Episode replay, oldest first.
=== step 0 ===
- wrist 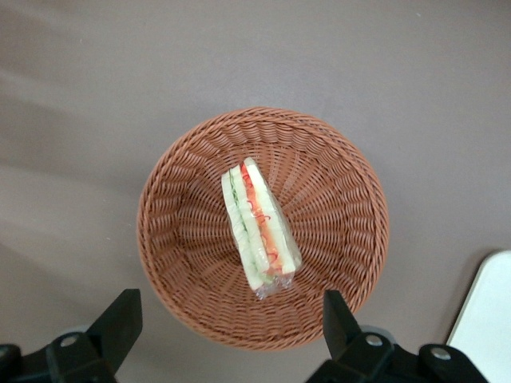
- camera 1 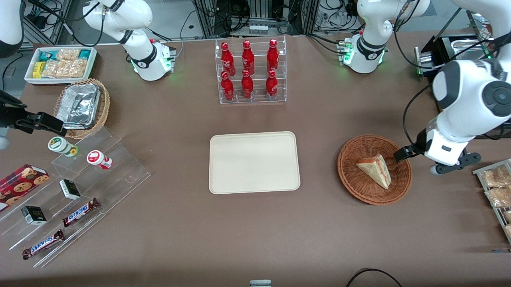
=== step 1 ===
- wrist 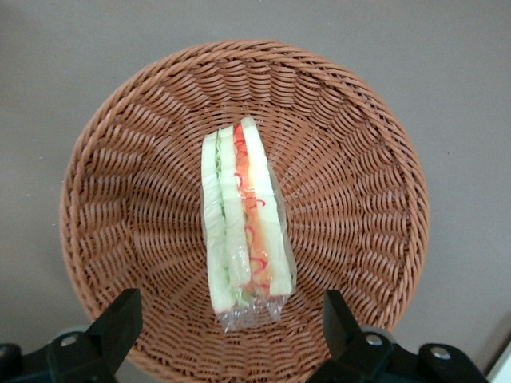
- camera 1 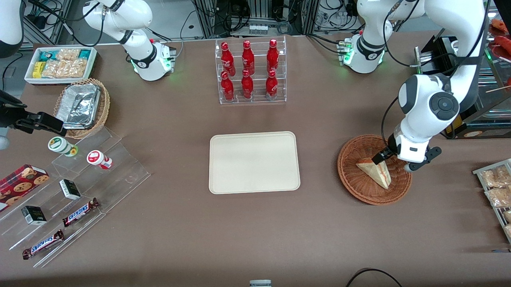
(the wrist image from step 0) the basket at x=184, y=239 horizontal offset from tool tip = left by 3.3 inches
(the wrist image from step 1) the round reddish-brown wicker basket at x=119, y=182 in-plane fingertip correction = left by 4.3 inches, then up by 1.7 inches
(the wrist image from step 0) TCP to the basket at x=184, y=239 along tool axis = 9.5 inches
